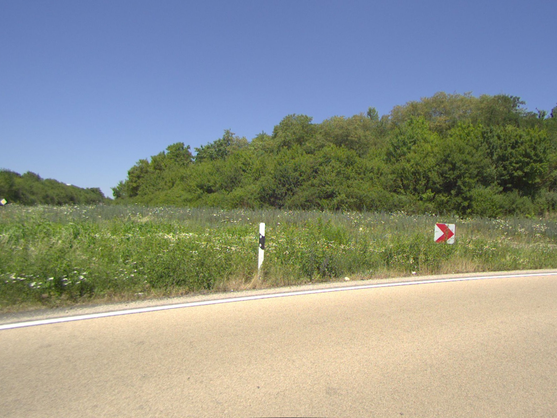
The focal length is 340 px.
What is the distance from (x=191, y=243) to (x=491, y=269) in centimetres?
706

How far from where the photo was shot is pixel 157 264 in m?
5.78

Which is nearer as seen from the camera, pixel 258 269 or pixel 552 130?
pixel 258 269

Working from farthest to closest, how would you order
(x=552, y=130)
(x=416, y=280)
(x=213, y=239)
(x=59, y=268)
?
1. (x=552, y=130)
2. (x=213, y=239)
3. (x=416, y=280)
4. (x=59, y=268)

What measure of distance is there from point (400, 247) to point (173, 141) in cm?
7450

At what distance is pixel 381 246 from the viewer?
8.86 meters

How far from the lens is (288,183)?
153 ft

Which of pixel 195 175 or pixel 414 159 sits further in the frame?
pixel 195 175

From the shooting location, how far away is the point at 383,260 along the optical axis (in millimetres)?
8451

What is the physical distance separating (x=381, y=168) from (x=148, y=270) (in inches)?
1643

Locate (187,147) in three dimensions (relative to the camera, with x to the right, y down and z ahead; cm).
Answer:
(-2009, -1323, 7721)

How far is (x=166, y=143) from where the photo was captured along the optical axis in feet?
248

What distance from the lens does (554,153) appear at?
1471 inches

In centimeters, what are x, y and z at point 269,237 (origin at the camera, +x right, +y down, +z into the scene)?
(-24, 71, 901)

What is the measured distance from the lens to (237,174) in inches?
2132

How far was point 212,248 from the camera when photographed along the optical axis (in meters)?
7.37

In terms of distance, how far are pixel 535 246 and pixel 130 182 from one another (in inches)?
2833

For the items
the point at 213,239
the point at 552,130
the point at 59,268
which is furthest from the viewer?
the point at 552,130

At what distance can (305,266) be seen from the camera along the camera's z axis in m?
6.77

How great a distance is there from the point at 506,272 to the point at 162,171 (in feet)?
211

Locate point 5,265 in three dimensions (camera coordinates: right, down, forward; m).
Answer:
(-4.06, 0.81, 5.28)

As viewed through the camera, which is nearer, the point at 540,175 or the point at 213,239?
the point at 213,239

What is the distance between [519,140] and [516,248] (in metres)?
36.1
